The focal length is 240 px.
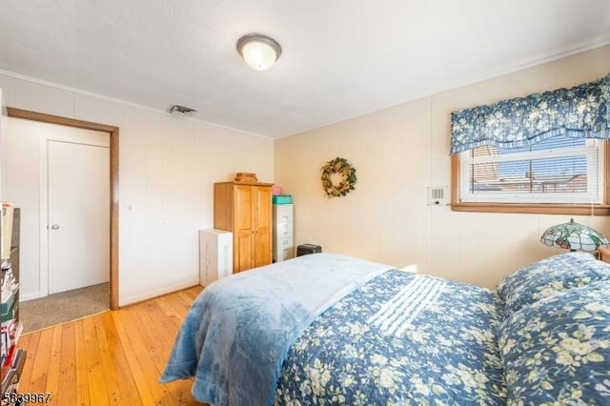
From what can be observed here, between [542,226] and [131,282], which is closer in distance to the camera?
[542,226]

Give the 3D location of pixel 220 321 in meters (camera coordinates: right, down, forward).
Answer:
(-0.47, 0.66, 1.34)

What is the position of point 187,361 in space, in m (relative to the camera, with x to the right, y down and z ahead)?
(-0.74, 1.00, 1.52)

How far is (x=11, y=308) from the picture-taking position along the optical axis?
118 centimetres

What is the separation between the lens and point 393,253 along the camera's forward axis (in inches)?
116

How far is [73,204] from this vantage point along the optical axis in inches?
134

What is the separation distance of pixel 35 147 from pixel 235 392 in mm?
3992

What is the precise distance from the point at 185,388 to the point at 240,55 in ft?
8.19

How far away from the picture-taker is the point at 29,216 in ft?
10.0

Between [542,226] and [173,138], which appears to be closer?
[542,226]

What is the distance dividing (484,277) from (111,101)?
14.4ft

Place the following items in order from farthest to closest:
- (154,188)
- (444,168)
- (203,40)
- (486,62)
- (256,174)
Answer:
(256,174), (154,188), (444,168), (486,62), (203,40)

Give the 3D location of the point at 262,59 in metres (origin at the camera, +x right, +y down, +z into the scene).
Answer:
(-0.32, -1.09, 1.83)

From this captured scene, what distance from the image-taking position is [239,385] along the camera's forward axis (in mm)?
1141

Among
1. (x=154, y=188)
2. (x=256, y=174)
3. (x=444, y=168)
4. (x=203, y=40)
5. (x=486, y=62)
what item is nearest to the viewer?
(x=203, y=40)

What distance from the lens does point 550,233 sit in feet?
5.69

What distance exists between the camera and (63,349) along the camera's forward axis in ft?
6.80

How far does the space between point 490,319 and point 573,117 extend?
1822 mm

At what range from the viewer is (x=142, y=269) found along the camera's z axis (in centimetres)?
303

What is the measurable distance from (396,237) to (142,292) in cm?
322

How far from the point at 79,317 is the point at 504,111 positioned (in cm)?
471

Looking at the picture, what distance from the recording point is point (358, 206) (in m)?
3.32

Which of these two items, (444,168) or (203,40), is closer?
(203,40)
